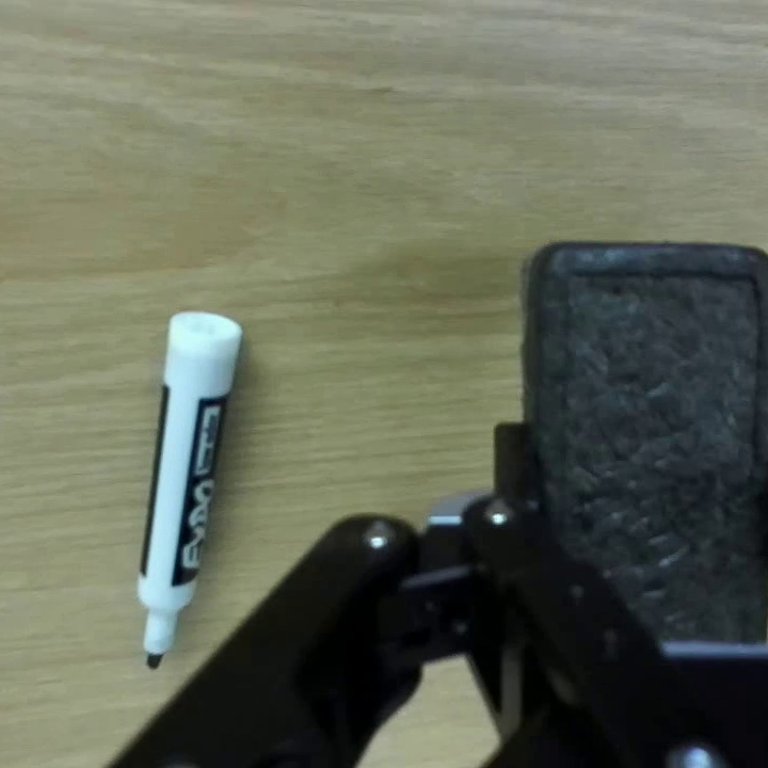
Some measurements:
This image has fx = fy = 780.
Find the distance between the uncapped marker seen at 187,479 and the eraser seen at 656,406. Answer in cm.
approximately 13.7 centimeters
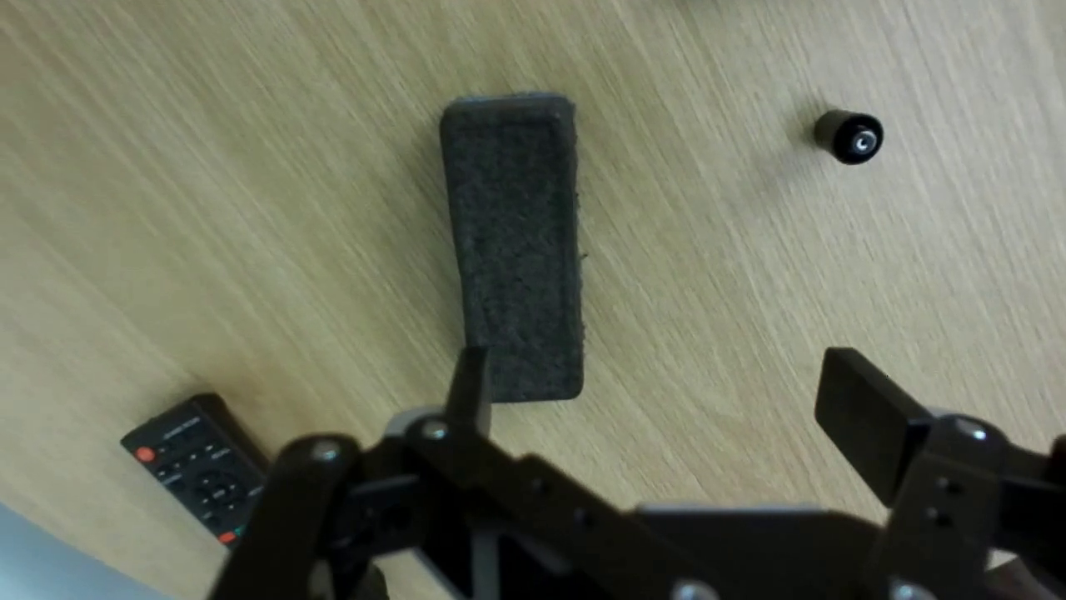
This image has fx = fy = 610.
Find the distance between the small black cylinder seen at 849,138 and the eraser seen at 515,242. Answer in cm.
approximately 12.6 centimeters
